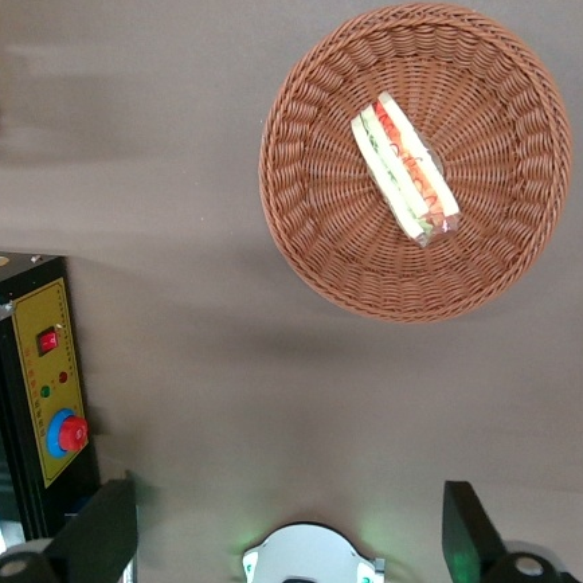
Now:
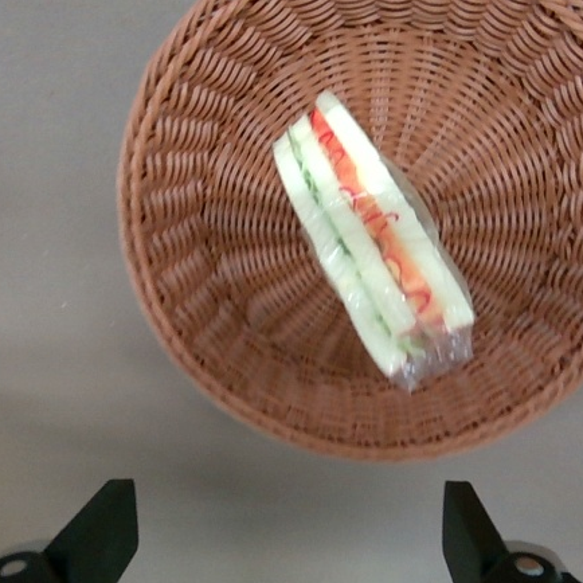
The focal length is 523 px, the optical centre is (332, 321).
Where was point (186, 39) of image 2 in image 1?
[312, 59]
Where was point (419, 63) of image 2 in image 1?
[438, 79]
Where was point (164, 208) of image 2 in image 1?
[284, 155]
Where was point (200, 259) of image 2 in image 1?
[298, 190]
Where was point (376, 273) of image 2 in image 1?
[408, 187]
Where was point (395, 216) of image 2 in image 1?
[420, 159]
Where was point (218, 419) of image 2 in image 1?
[293, 303]
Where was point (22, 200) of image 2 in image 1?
[187, 149]
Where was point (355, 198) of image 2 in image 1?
[398, 149]
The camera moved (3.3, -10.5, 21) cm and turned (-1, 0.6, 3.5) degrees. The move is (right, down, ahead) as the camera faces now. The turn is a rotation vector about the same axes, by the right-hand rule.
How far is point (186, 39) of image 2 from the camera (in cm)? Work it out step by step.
Match in image 1: (312, 59)
Lens distortion: small
Corrected for the turn = (312, 59) rotated by (1, -0.6, -3.5) degrees = (290, 49)
Shift in x = 290 - 186 = 104 px
Pixels from centre = 290 - 332 = -42 px
Depth = (focal length * move right - pixels from centre * move ahead) / shift = (523 * 3.3 - (-42) * 21) / 104 = (1725.9 - (-882)) / 104 = 2607.9 / 104 = 25.1 cm
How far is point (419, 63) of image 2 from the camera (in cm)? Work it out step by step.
Match in image 1: (438, 79)
Lens distortion: small
Corrected for the turn = (438, 79) rotated by (1, -0.6, -3.5) degrees = (418, 62)
Shift in x = 418 - 419 = -1 px, too small to triangulate
Estimated depth ~ 28.7 cm
